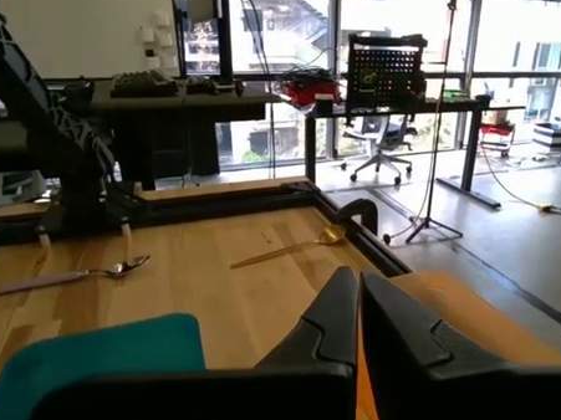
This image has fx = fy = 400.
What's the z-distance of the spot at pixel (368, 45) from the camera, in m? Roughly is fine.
2.2 meters
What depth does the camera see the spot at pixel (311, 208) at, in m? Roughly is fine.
0.7 meters
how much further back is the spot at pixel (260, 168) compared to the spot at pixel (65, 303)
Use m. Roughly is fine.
3.1 meters
